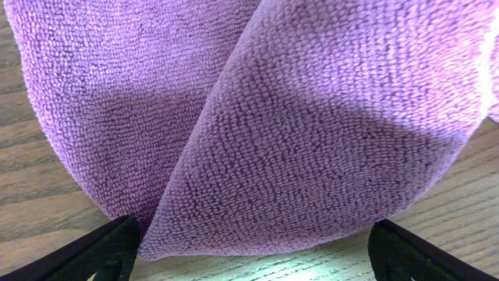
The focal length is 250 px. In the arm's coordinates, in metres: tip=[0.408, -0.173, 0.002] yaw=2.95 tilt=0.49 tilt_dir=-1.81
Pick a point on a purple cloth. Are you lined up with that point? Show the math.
Purple cloth: at (255, 122)
Going straight down, the gripper lands at: (248, 230)
Error right in the image ≈ 0.001 m
Error up in the image ≈ 0.038 m
Image right, in the arm's axes = (cos(yaw), sin(yaw)) = (cos(2.95), sin(2.95)) = (-0.982, 0.190)
Image up, in the arm's axes = (-sin(yaw), cos(yaw)) = (-0.190, -0.982)
Move = error right × image right + error up × image up = 0.001 × (-0.982, 0.190) + 0.038 × (-0.190, -0.982) = (-0.008, -0.037) m
Target = tip + move = (0.408, -0.173) + (-0.008, -0.037) = (0.400, -0.210) m
Distance to move = √((-0.008)² + (-0.037)²) = 0.038 m
Lined up (within 0.02 m)? 0.038 ≥ 0.02, so no
